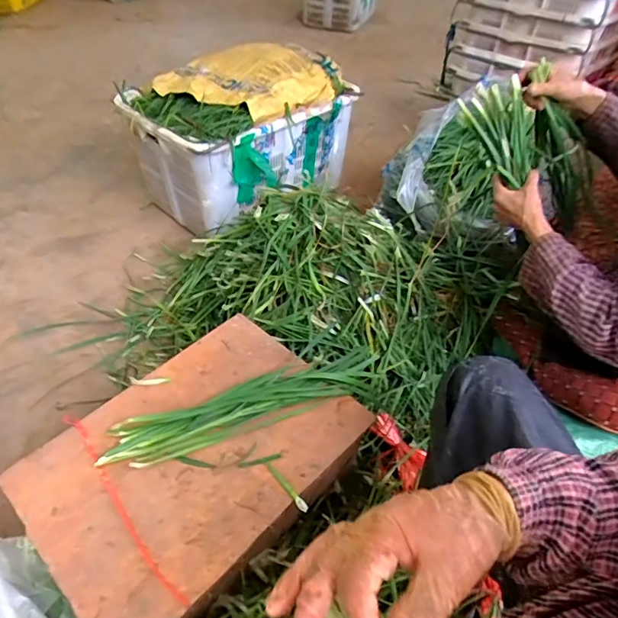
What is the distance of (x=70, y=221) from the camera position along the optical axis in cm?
148.8

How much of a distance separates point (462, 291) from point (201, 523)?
0.76m

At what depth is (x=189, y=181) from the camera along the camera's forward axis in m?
1.29

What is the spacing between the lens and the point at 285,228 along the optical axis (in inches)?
39.69

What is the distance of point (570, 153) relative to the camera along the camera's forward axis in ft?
2.83

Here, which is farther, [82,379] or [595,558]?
[82,379]

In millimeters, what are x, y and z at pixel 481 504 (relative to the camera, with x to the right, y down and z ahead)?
(116, 132, 318)

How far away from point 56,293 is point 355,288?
0.84 meters

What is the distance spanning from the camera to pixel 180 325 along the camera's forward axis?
117.7cm

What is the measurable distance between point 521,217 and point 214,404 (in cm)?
58.3

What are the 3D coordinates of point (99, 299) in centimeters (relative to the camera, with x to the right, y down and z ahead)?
(-57.3, -2.6, 128.6)

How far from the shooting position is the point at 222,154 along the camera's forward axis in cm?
121.7

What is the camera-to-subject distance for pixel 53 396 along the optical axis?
3.503 feet

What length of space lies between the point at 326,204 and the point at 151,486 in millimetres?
672

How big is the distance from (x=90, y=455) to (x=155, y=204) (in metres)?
1.06

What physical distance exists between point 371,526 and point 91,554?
0.45 meters

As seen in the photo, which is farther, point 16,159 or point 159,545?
point 16,159

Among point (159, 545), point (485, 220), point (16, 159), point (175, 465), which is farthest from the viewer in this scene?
point (16, 159)

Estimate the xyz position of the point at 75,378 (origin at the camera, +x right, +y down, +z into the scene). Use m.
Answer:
(-0.545, 0.161, 1.096)

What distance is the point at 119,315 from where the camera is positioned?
4.061 ft

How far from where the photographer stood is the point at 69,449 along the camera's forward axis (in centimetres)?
68.4

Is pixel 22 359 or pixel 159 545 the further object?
pixel 22 359

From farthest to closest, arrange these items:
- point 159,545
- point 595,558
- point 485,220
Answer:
point 485,220 → point 159,545 → point 595,558
